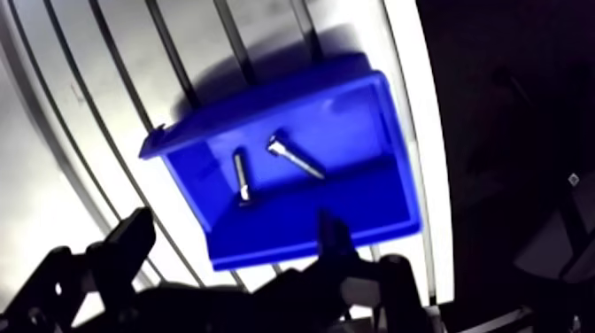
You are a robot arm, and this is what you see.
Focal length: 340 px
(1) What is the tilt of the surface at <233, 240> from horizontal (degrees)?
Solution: approximately 85°
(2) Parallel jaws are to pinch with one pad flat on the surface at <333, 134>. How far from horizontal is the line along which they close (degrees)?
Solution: approximately 89°
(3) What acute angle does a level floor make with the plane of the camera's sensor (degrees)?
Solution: approximately 31°
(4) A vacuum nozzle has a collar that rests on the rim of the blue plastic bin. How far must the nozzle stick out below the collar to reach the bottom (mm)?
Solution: approximately 72 mm
